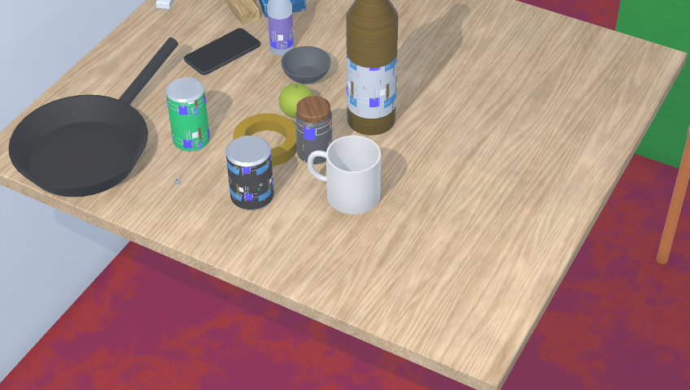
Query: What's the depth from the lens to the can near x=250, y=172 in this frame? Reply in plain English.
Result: The depth is 2.03 metres.
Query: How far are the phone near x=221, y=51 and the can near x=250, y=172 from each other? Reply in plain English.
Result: They're about 0.44 metres apart.
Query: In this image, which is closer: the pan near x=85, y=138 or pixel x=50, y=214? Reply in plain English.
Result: The pan near x=85, y=138 is closer to the camera.
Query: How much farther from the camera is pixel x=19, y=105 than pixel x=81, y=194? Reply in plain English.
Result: Approximately 0.53 metres.
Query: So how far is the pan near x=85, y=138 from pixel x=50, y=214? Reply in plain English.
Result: 0.72 metres or so.
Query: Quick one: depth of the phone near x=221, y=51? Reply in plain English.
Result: I'd say 2.39 metres.
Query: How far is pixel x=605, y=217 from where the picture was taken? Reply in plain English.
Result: It's roughly 3.31 metres from the lens.
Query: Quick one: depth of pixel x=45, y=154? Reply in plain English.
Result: It's 2.19 metres away.
